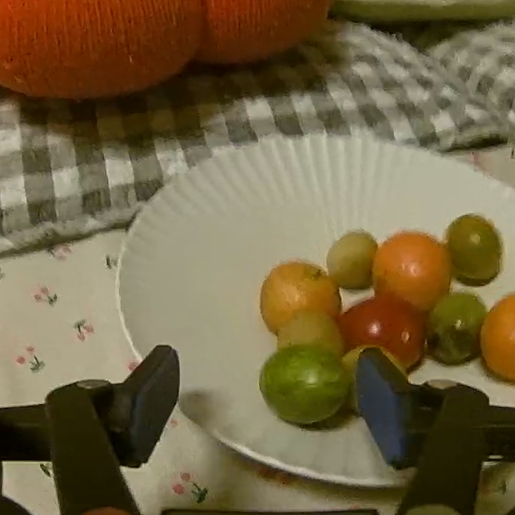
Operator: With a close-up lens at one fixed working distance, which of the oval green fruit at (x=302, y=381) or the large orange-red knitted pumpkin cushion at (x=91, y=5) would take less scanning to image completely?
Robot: The oval green fruit
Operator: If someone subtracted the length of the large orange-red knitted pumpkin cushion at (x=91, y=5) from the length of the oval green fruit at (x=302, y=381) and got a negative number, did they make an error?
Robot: No
